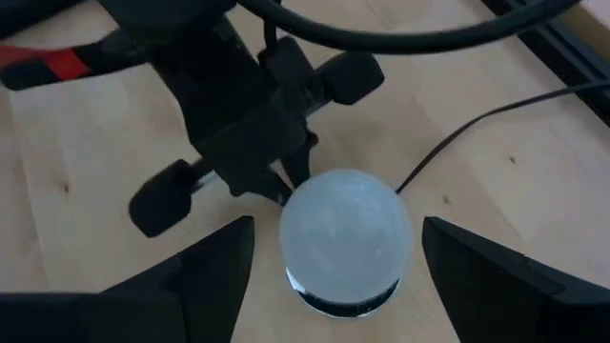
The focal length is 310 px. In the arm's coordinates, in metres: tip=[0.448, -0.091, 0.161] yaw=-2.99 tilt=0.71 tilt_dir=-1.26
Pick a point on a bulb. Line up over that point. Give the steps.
Bulb: at (345, 229)
Going straight down, the gripper lands at: (339, 234)
Offset right in the image ≈ 0.002 m
Offset up in the image ≈ 0.002 m
Image right, in the arm's axes = (cos(yaw), sin(yaw)) = (cos(-2.99), sin(-2.99)) = (-0.989, -0.151)
Image up, in the arm's axes = (-sin(yaw), cos(yaw)) = (0.151, -0.989)
Move = offset right × image right + offset up × image up = 0.002 × (-0.989, -0.151) + 0.002 × (0.151, -0.989) = (-0.002, -0.002) m
Target = tip + move = (0.448, -0.091) + (-0.002, -0.002) = (0.446, -0.093) m
Distance to move = √((-0.002)² + (-0.002)²) = 0.003 m
Lined up before moving (within 0.02 m)? 0.003 < 0.02, so yes
